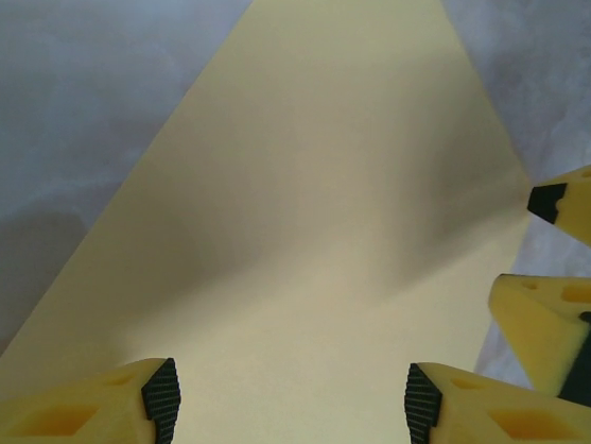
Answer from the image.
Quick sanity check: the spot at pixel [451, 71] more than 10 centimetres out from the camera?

Yes

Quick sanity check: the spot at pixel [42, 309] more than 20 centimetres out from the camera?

No

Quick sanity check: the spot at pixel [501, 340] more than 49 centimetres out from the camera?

No

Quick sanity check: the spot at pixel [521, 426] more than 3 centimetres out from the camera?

Yes

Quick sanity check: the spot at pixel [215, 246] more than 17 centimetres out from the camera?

No

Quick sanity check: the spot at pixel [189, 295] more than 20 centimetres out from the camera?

No

